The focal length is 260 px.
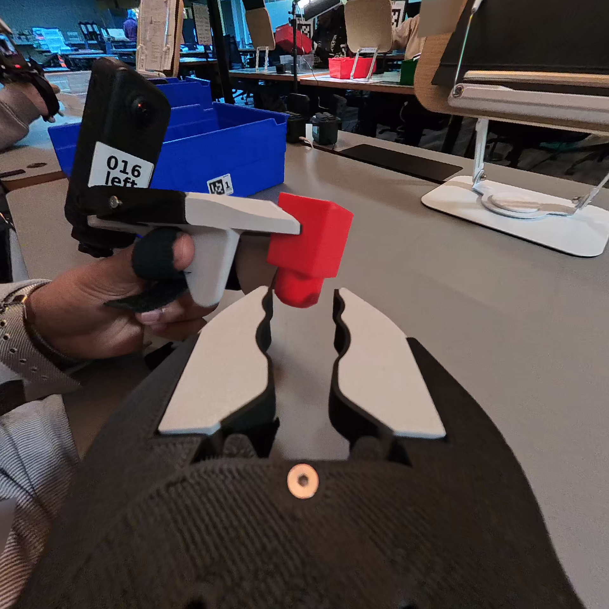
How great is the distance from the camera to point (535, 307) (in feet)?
0.808

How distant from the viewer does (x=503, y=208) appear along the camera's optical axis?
0.369 meters

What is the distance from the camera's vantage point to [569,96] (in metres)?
0.234

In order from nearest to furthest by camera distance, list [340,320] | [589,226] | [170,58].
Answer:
1. [340,320]
2. [589,226]
3. [170,58]

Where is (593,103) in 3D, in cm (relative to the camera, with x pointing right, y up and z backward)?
(25.6, 17.8, -22.6)

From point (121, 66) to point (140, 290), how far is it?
13.6cm

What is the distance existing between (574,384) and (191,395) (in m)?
0.266

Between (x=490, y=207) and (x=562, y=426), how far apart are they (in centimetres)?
32.0

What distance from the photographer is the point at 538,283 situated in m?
0.271

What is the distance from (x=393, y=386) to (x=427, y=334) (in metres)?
0.172

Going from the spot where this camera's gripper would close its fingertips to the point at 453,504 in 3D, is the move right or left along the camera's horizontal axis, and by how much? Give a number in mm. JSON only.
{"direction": "right", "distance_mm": 28}

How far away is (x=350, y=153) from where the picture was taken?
59.3 cm

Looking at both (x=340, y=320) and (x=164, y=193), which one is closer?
(x=340, y=320)

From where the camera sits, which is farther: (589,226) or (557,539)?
(589,226)

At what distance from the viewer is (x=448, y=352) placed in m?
0.213

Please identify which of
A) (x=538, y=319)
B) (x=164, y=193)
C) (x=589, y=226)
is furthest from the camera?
(x=589, y=226)

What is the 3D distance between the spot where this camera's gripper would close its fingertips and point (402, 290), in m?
0.160

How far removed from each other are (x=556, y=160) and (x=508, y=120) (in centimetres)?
350.5

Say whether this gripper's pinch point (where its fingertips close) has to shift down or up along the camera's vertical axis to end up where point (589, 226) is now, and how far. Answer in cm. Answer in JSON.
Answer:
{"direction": "up", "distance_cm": 9.7}

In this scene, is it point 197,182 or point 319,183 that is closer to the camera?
point 197,182

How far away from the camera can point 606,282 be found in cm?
27.0

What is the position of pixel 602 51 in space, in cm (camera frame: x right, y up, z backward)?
(26.3, 22.4, -22.6)

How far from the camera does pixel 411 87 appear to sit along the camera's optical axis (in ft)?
4.831

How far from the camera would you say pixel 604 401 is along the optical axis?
0.183m

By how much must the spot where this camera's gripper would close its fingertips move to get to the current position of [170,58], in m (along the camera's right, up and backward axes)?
(-0.454, 0.827, -0.722)

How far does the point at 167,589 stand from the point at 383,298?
248 mm

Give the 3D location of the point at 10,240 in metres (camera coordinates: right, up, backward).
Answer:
(-0.651, 0.141, -0.566)
